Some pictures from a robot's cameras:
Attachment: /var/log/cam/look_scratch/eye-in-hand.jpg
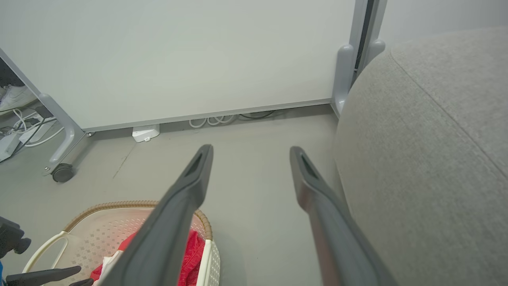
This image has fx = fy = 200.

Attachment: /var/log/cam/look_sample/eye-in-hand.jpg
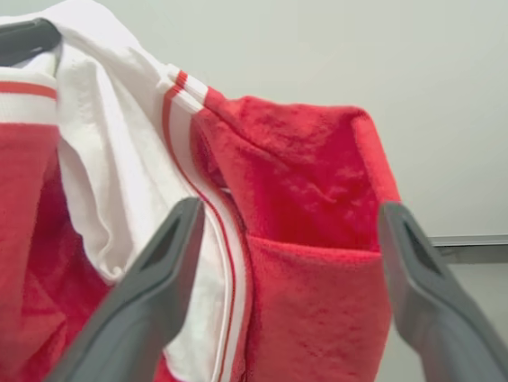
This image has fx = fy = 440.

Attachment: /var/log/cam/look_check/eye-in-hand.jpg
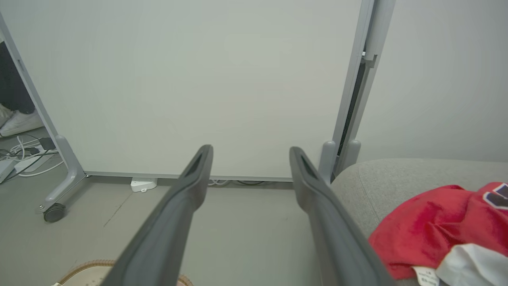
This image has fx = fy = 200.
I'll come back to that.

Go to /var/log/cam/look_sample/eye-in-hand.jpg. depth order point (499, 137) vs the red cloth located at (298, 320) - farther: point (499, 137)
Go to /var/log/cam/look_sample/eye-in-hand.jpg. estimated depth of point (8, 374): 0.15 metres
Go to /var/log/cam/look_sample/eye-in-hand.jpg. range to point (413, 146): 0.66 metres
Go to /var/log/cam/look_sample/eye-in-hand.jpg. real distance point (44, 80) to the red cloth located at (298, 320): 0.12 metres
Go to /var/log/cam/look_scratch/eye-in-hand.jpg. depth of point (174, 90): 0.60 metres
